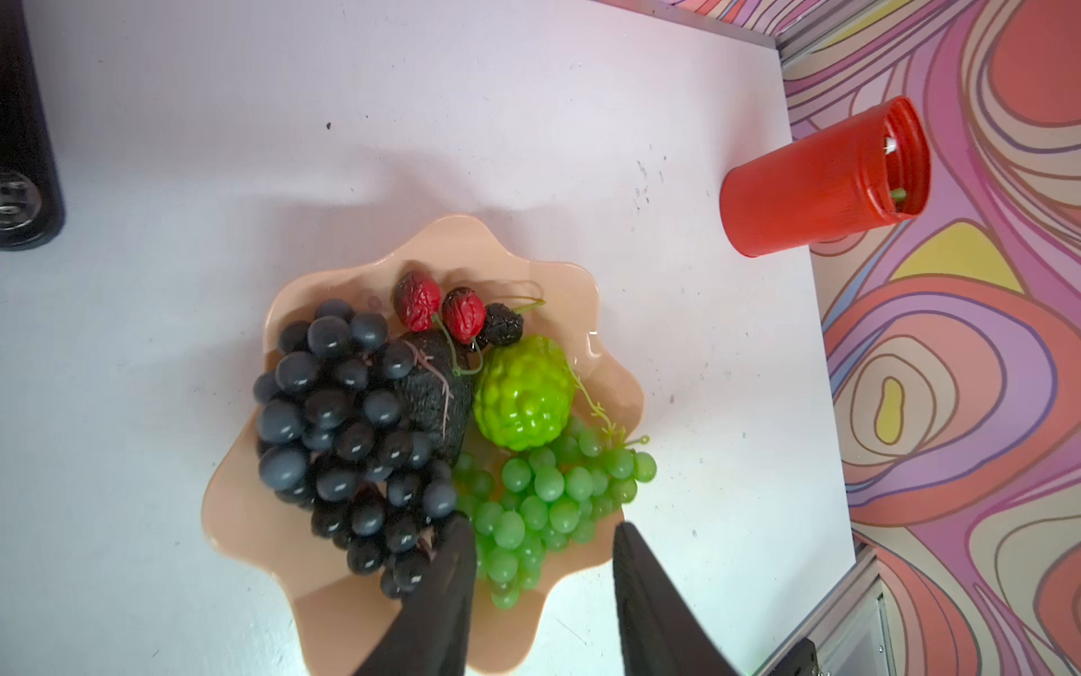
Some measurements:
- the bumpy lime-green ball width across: 6.5 centimetres
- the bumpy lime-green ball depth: 22.6 centimetres
